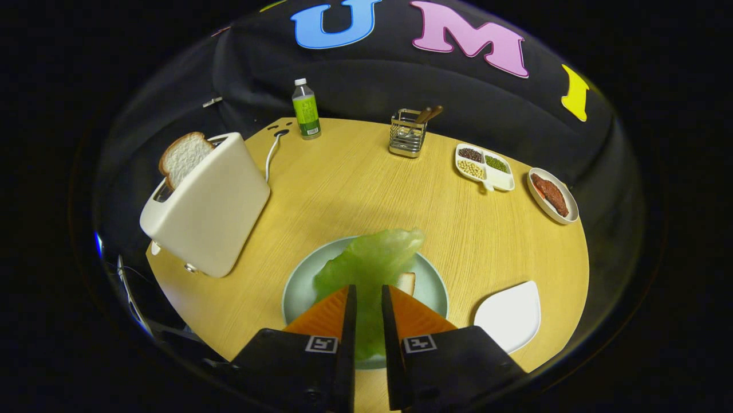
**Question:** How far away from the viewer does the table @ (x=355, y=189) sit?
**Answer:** That's 37.0 centimeters.

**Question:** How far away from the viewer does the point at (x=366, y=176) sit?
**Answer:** That's 39.4 centimeters.

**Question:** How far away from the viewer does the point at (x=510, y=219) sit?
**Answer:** That's 30.2 centimeters.

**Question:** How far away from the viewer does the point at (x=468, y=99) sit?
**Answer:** That's 41.2 centimeters.

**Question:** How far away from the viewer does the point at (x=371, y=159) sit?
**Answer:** That's 43.6 centimeters.

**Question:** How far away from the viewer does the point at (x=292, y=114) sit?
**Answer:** That's 65.9 centimeters.

